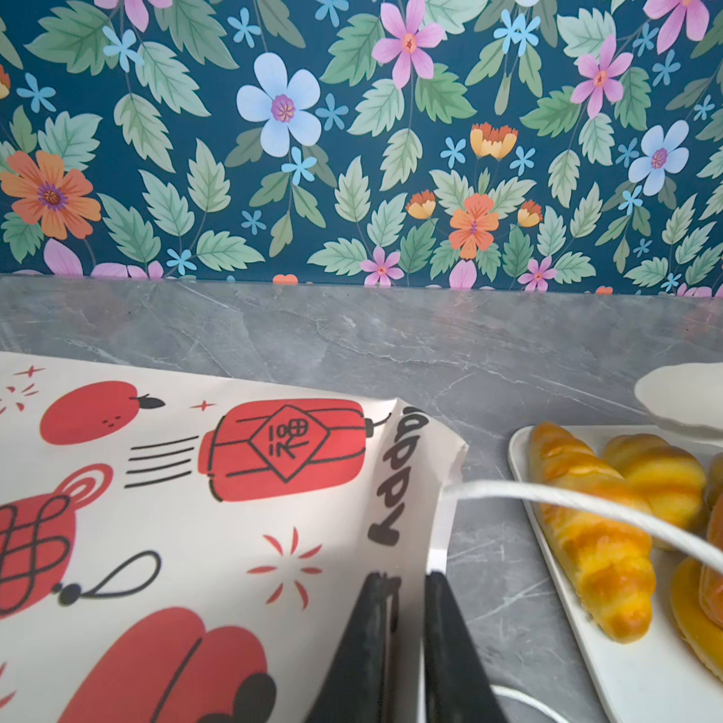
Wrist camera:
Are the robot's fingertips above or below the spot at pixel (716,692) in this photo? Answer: above
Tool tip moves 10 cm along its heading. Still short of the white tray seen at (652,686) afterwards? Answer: no
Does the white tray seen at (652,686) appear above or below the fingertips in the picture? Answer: below
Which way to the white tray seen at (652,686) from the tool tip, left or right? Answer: right
